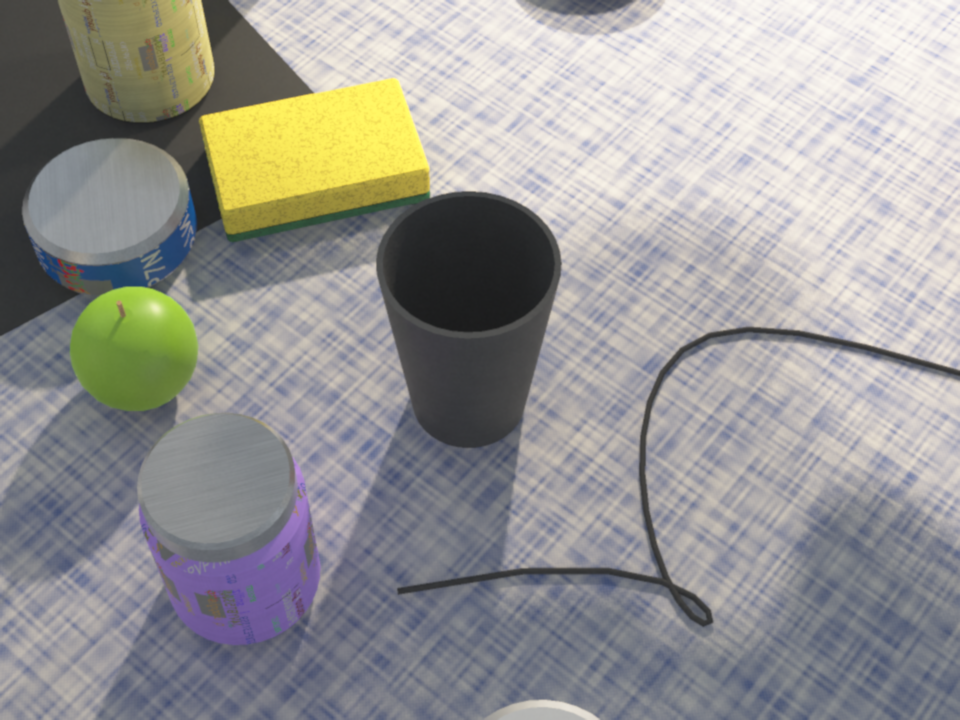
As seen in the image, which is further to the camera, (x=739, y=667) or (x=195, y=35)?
(x=195, y=35)

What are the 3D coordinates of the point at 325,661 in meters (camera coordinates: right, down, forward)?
(-0.069, 0.134, 0.642)

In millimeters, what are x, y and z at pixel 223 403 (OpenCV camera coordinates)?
(-127, 22, 717)

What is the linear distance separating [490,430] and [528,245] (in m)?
0.09

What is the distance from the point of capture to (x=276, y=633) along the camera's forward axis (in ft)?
2.10

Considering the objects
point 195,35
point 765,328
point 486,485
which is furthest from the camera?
point 195,35

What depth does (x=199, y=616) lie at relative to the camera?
0.62 metres

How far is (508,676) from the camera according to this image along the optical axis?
0.64 metres

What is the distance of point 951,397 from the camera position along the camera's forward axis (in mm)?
722

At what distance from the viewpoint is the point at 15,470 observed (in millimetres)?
695

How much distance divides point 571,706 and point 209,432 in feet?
0.63

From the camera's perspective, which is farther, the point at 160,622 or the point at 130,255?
the point at 130,255

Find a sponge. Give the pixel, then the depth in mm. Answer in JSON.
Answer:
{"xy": [314, 159], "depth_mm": 771}

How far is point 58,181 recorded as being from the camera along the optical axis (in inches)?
29.50

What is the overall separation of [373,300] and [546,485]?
0.14 meters

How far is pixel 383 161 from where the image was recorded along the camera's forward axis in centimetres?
77.1

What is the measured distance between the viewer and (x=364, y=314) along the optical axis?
0.75 meters

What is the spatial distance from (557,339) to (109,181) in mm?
246
